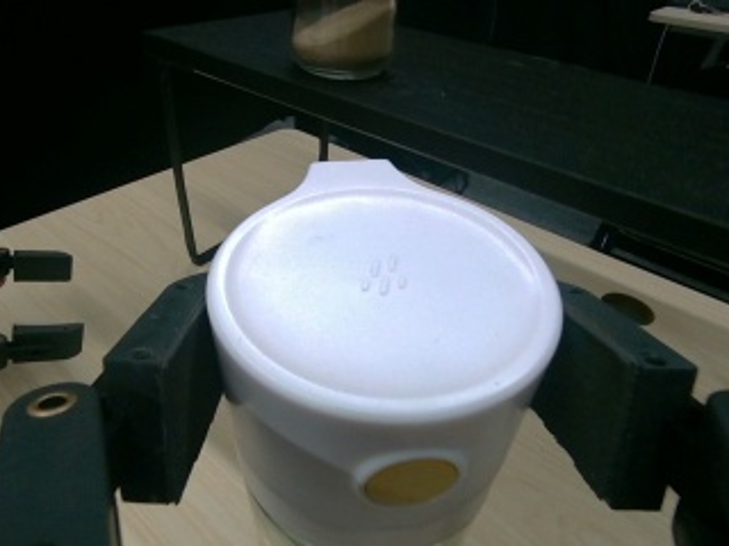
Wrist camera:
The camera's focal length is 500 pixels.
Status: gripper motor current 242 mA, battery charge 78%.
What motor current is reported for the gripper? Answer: The reported gripper motor current is 242 mA.
How far is point column 276, row 312 from me, looking through this camera? Answer: 8.0 cm
How far into the scene is the white lid near column 381, row 299, counting from the camera? Answer: 8.4 cm
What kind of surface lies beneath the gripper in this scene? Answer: It is a light-coloured tabletop with a wood-grain appearance.
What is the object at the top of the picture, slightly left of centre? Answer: A glass jar with brown contents
Please compute the straight-line distance between point column 276, row 312 and the white lid near column 381, row 299. Answer: 1.8 cm
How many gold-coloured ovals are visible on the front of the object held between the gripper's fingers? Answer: There is one gold-coloured oval on the front of the held object.
